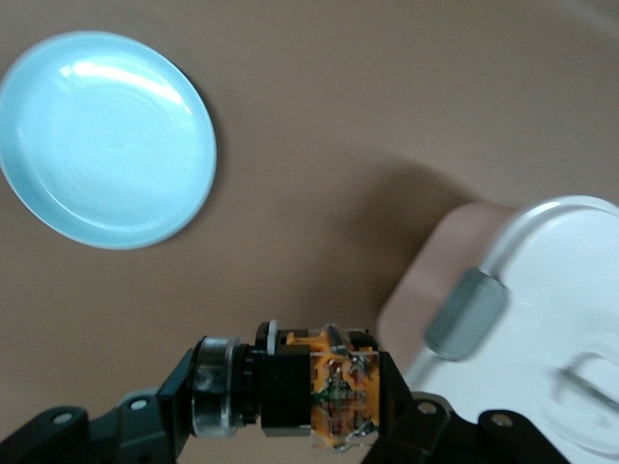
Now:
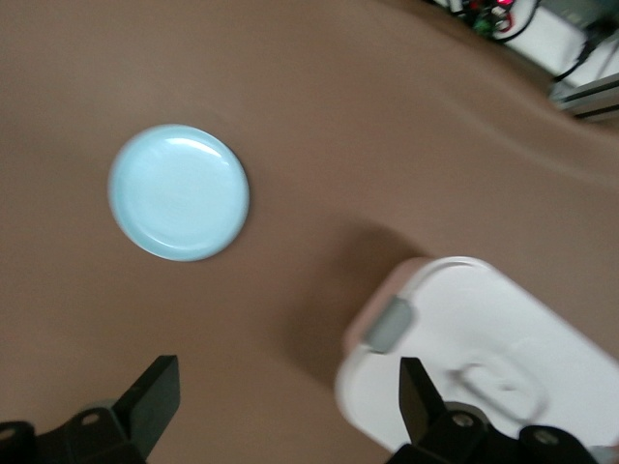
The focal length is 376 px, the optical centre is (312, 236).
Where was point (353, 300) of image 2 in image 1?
[383, 272]
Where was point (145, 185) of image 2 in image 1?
[53, 138]
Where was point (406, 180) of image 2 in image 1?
[448, 92]
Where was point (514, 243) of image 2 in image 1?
[596, 169]
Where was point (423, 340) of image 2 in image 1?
[517, 334]
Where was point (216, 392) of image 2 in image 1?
hidden
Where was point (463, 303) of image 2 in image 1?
[578, 269]
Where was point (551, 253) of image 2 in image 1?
out of view
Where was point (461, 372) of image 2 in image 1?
[572, 369]
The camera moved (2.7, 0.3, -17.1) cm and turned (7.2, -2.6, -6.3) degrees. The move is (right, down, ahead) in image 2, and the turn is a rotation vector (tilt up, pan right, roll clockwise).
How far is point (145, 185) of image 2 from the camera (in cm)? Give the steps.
In image 1: (53, 138)
Lens distortion: small
With the camera's turn undone = (53, 138) rotated by (-7.2, 2.6, 6.3) degrees = (93, 164)
Parallax in x = 93 − 145 = -52 px
Pixels from centre = 93 − 312 = -219 px
Depth = (focal length × move right − pixels from centre × move ahead) ÷ parallax = (376 × 2.7 − (-219) × (-17.1)) ÷ (-52) = (1015.2 − 3744.9) ÷ (-52) = -2729.7 ÷ (-52) = 52.5 cm
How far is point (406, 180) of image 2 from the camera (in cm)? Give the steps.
In image 1: (448, 92)
Lens distortion: small
With the camera's turn undone = (448, 92) rotated by (-7.2, 2.6, 6.3) degrees = (474, 158)
Parallax in x = 474 − 406 = 68 px
Pixels from centre = 474 − 312 = 162 px
Depth = (focal length × move right − pixels from centre × move ahead) ÷ parallax = (376 × 2.7 − 162 × (-17.1)) ÷ 68 = (1015.2 − (-2770.2)) ÷ 68 = 3785.4 ÷ 68 = 55.7 cm
